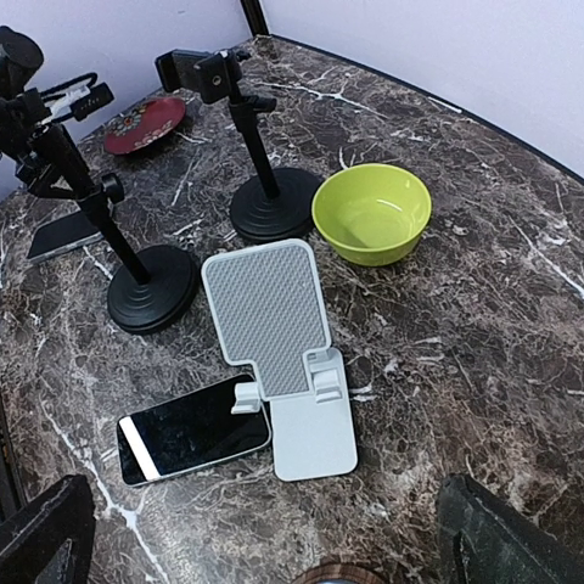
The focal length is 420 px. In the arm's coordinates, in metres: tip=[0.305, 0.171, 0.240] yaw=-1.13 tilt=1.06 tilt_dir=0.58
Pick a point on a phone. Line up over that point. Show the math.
Phone: at (192, 432)
Where the gripper would land: (340, 528)
Gap right in the image ≈ -0.122 m
Gap up in the image ≈ 0.086 m
Image right, in the arm's axes = (cos(yaw), sin(yaw)) = (cos(-1.13), sin(-1.13)) = (0.427, -0.904)
Image up, in the arm's axes = (-sin(yaw), cos(yaw)) = (0.904, 0.427)
Move = gap right · image right + gap up · image up = -0.122 · (0.427, -0.904) + 0.086 · (0.904, 0.427) = (0.026, 0.147) m
Target = tip + move = (0.305, 0.171) + (0.026, 0.147) = (0.331, 0.318) m
Distance to move = √(0.026² + 0.147²) = 0.149 m
Lined up before moving (within 0.02 m)? 0.149 ≥ 0.02, so no
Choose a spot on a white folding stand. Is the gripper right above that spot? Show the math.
White folding stand: at (263, 288)
Where the gripper would land: (340, 528)
Gap right in the image ≈ -0.022 m
Gap up in the image ≈ 0.127 m
Image right, in the arm's axes = (cos(yaw), sin(yaw)) = (cos(-1.13), sin(-1.13)) = (0.427, -0.904)
Image up, in the arm's axes = (-sin(yaw), cos(yaw)) = (0.904, 0.427)
Move = gap right · image right + gap up · image up = -0.022 · (0.427, -0.904) + 0.127 · (0.904, 0.427) = (0.105, 0.074) m
Target = tip + move = (0.305, 0.171) + (0.105, 0.074) = (0.410, 0.245) m
Distance to move = √(0.105² + 0.074²) = 0.128 m
Lined up (within 0.02 m)? 0.128 ≥ 0.02, so no
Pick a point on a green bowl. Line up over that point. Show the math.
Green bowl: at (370, 207)
Where the gripper would land: (340, 528)
Gap right in the image ≈ 0.060 m
Gap up in the image ≈ 0.301 m
Image right, in the arm's axes = (cos(yaw), sin(yaw)) = (cos(-1.13), sin(-1.13)) = (0.427, -0.904)
Image up, in the arm's axes = (-sin(yaw), cos(yaw)) = (0.904, 0.427)
Move = gap right · image right + gap up · image up = 0.060 · (0.427, -0.904) + 0.301 · (0.904, 0.427) = (0.298, 0.074) m
Target = tip + move = (0.305, 0.171) + (0.298, 0.074) = (0.603, 0.245) m
Distance to move = √(0.298² + 0.074²) = 0.307 m
Lined up before moving (within 0.02 m)? 0.307 ≥ 0.02, so no
